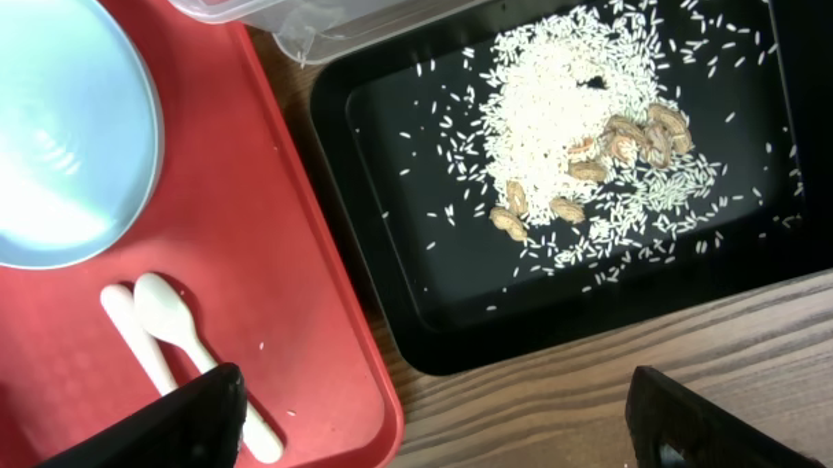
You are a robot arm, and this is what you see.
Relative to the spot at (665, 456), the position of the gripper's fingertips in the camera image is higher.
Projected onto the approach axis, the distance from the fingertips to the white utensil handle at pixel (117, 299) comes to 6.9 inches.
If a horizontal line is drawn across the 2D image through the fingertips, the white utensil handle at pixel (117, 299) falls above it.
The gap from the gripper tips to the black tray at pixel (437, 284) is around 7.6 inches.
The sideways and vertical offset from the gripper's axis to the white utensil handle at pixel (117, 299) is 8.5 inches left and 3.9 inches down.
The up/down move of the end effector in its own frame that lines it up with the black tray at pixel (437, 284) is 3.3 inches down.
